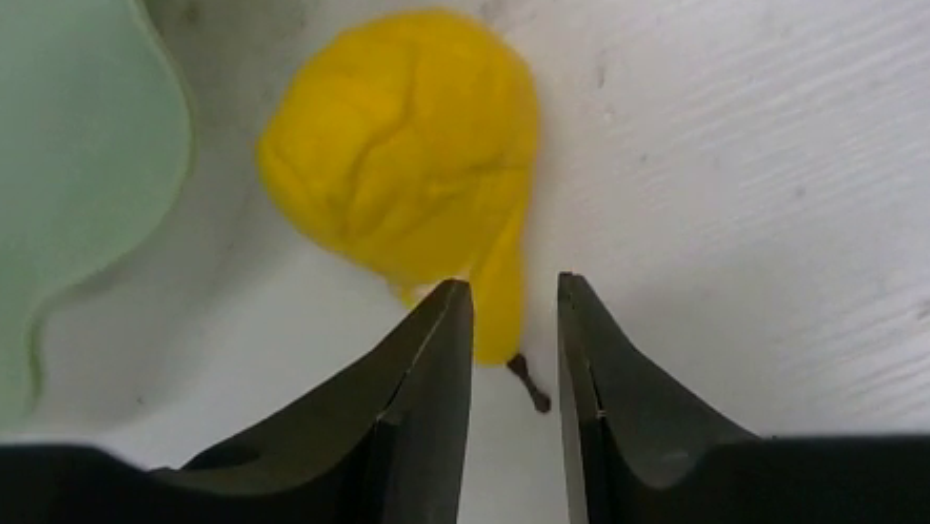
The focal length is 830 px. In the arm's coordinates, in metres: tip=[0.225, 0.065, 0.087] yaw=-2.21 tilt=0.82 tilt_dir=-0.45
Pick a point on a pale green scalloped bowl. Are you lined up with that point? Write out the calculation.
Pale green scalloped bowl: at (28, 118)
Spot straight below the gripper: (579, 243)
Gap right in the image ~ -0.161 m
Gap up in the image ~ 0.037 m
Image right, in the arm's axes = (cos(yaw), sin(yaw)) = (cos(-2.21), sin(-2.21)) = (-0.597, -0.803)
Image up, in the arm's axes = (-sin(yaw), cos(yaw)) = (0.803, -0.597)
Move = gap right * image right + gap up * image up = -0.161 * (-0.597, -0.803) + 0.037 * (0.803, -0.597) = (0.126, 0.107) m
Goal = tip + move = (0.225, 0.065) + (0.126, 0.107) = (0.351, 0.172) m
Length of the move = sqrt(0.126**2 + 0.107**2) = 0.165 m
Lined up (within 0.02 m)? 0.165 >= 0.02, so no
